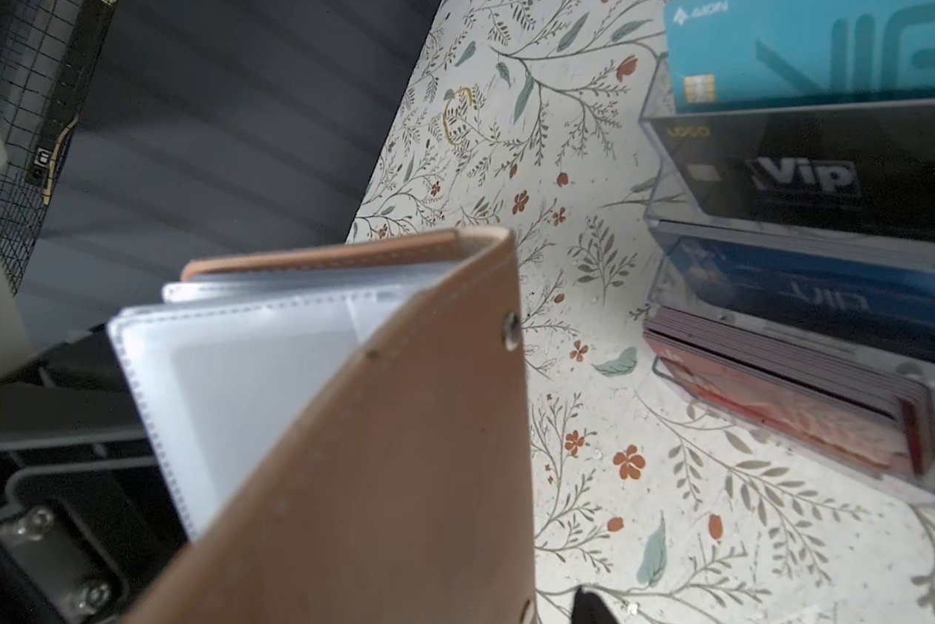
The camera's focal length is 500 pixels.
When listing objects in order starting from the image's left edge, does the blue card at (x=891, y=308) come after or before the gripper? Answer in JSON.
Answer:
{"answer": "after"}
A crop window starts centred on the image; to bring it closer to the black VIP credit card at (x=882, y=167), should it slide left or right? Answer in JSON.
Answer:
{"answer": "right"}
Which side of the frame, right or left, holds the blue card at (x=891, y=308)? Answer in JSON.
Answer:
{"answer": "right"}
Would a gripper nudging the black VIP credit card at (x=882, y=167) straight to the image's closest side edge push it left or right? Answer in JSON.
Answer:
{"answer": "right"}
